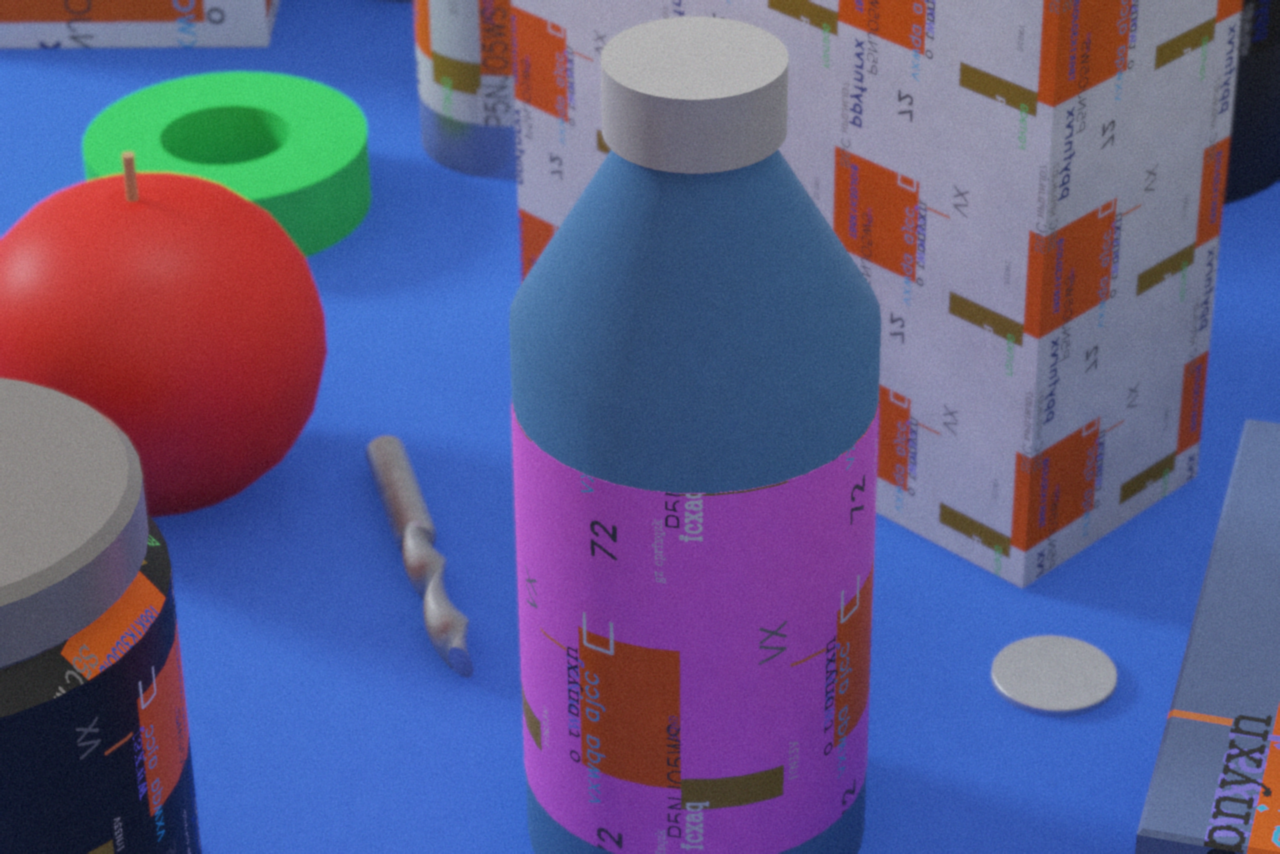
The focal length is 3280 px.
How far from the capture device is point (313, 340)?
676 mm

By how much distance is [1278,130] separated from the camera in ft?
2.636

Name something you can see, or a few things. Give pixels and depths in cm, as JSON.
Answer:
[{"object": "bottle", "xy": [695, 476], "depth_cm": 52.8}]

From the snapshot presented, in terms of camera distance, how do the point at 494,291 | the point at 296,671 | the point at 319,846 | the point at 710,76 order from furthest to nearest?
the point at 494,291 → the point at 296,671 → the point at 319,846 → the point at 710,76

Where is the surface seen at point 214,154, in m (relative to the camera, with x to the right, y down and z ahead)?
(-0.106, -0.068, 0.819)

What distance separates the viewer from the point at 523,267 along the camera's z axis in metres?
0.746

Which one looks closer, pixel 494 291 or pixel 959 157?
pixel 959 157

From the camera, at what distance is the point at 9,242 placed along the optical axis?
26.38 inches

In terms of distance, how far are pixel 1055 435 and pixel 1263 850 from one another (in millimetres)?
177

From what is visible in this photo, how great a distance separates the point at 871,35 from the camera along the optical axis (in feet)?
2.083

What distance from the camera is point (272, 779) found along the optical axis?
0.617 metres

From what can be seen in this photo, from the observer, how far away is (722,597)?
541 mm

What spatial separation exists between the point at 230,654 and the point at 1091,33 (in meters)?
0.208

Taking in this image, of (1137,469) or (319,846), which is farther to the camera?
(1137,469)

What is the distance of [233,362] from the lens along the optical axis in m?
0.656

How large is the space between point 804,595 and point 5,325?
197 mm

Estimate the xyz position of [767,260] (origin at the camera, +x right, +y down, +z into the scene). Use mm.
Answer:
(20, -27, 524)

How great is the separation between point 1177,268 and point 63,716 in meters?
0.259
